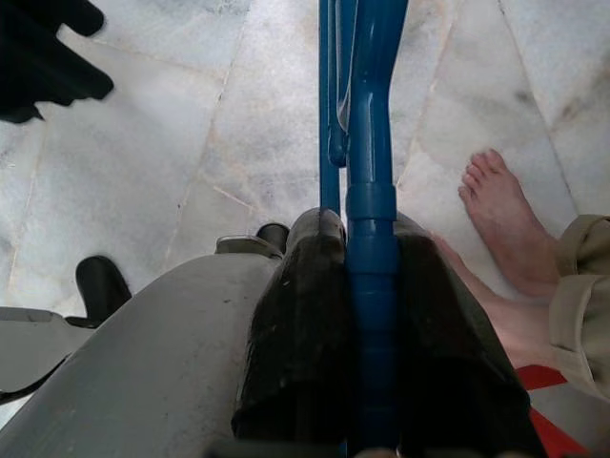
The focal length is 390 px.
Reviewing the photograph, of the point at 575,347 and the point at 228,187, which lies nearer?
the point at 575,347

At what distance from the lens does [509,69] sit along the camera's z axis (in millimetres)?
624

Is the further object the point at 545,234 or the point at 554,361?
the point at 545,234

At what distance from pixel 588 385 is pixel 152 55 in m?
0.691

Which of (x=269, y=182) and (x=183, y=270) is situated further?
(x=269, y=182)

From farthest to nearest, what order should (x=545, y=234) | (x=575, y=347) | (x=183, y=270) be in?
1. (x=545, y=234)
2. (x=575, y=347)
3. (x=183, y=270)

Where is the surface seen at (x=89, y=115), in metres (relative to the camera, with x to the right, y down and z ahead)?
(-0.338, -0.171, 0.603)

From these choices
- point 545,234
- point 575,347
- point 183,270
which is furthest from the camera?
point 545,234

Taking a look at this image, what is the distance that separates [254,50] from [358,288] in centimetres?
61.1

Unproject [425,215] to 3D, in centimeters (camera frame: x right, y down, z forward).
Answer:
(19.7, -1.6, 63.0)

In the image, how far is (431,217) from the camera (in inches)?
24.91

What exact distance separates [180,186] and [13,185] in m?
0.268

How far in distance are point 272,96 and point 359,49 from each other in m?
0.562

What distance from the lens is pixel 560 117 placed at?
2.078ft

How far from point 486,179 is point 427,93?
0.170m

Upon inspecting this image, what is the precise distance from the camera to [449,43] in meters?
0.612

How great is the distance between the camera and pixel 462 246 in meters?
0.639

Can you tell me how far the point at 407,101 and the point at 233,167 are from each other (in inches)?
11.59

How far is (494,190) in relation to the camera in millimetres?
628

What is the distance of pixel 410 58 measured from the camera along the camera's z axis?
1.998 ft

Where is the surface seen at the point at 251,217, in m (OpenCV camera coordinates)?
(-0.084, -0.013, 0.605)

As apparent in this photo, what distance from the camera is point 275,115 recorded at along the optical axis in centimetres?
60.1

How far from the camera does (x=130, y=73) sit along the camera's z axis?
59.9cm
